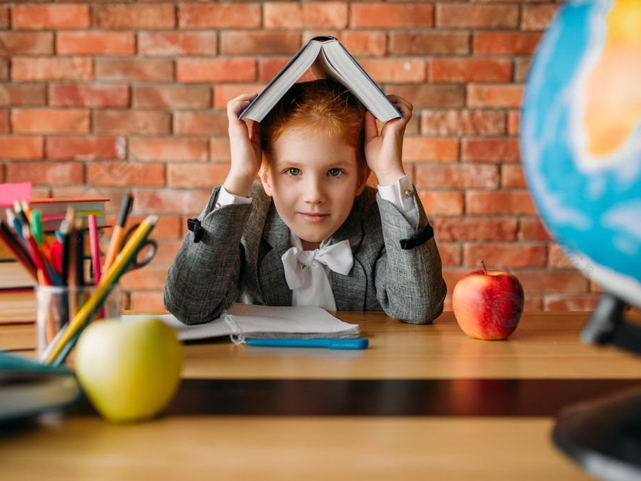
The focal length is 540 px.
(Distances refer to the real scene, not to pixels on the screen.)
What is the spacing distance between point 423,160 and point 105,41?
1107mm

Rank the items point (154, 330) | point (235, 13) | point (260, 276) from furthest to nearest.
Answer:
point (235, 13) → point (260, 276) → point (154, 330)

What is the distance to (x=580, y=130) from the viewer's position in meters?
0.34

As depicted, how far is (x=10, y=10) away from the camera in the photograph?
1758 millimetres

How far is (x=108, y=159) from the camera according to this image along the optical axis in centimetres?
180

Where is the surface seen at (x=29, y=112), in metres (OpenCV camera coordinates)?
(-0.96, -0.42, 1.79)

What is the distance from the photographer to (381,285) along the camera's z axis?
113 centimetres

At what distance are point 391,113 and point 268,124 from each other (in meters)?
0.30

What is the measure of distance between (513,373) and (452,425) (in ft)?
0.63

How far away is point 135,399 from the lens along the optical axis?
0.44 meters

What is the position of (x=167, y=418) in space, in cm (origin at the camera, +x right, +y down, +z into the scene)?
(-13, 15, 46)

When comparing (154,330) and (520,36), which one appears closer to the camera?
(154,330)

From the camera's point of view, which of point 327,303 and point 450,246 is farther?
point 450,246

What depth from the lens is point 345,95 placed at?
1141 millimetres

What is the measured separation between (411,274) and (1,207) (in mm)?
673

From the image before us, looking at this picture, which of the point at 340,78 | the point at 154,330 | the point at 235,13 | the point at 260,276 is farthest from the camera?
the point at 235,13

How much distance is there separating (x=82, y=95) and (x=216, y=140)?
1.51ft

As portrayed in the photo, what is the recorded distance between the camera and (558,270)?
1.86 metres

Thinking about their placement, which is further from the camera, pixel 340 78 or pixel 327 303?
pixel 327 303

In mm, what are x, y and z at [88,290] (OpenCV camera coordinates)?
(-239, 51, 560)

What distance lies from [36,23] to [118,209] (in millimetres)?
647

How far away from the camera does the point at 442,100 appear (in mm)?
1783

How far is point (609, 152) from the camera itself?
33 cm
